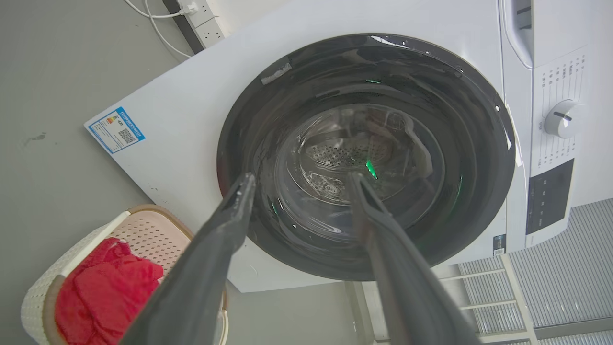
What's the depth of the point at 290,103 in this frame (centimeters)? Digits only.
36.1

For this image, determine the depth of the point at 62,186. (in centimeters) Digits only.
42.6

From the camera's point of view, is the point at 308,316 more than 45 centimetres away? True or false?
True.

